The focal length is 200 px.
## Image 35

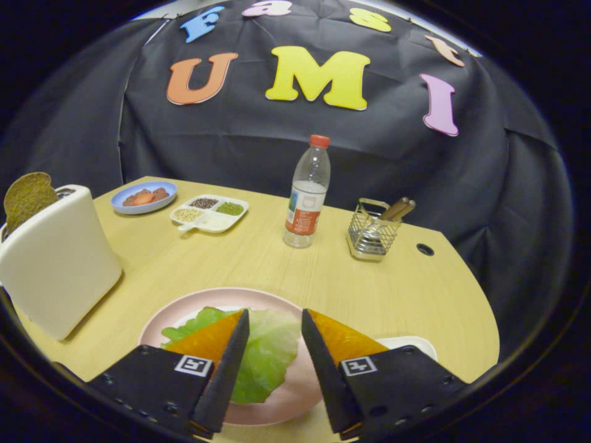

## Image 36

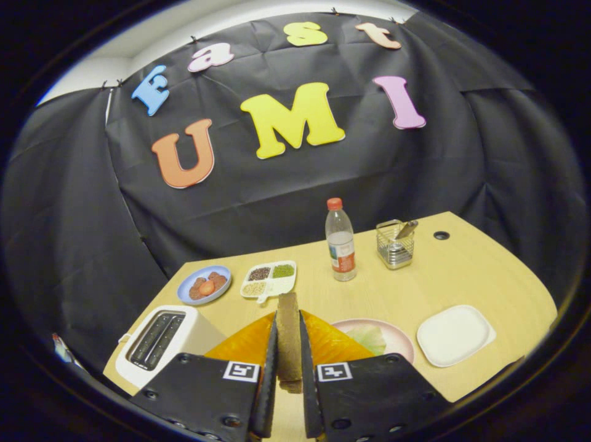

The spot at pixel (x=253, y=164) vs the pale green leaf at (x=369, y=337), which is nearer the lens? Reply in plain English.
In the comparison between the spot at pixel (x=253, y=164) and the pale green leaf at (x=369, y=337), the closer to the camera is the pale green leaf at (x=369, y=337).
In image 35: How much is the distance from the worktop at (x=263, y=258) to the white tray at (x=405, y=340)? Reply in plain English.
In the real scene, the worktop at (x=263, y=258) and the white tray at (x=405, y=340) are separated by 27.6 centimetres, point to point.
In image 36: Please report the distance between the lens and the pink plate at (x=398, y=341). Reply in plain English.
The range from the camera to the pink plate at (x=398, y=341) is 23.4 centimetres.
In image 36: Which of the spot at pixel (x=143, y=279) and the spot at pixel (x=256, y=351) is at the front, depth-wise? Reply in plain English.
Of the two, the spot at pixel (x=143, y=279) and the spot at pixel (x=256, y=351), the one nearest the camera is the spot at pixel (x=256, y=351).
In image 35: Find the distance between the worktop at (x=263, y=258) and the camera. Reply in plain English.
The range from the camera to the worktop at (x=263, y=258) is 33.7 centimetres.
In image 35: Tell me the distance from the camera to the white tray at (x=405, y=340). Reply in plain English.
Seen from the camera, the white tray at (x=405, y=340) lies at a depth of 18.0 centimetres.
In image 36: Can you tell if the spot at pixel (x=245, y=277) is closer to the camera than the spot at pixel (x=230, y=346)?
nope
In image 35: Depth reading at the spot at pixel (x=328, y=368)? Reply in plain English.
Looking through the camera, the spot at pixel (x=328, y=368) is about 6.7 centimetres away.
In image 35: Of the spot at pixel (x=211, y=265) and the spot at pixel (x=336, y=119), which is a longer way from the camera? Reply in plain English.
Of the spot at pixel (x=211, y=265) and the spot at pixel (x=336, y=119), the one farther from the camera is the spot at pixel (x=336, y=119).
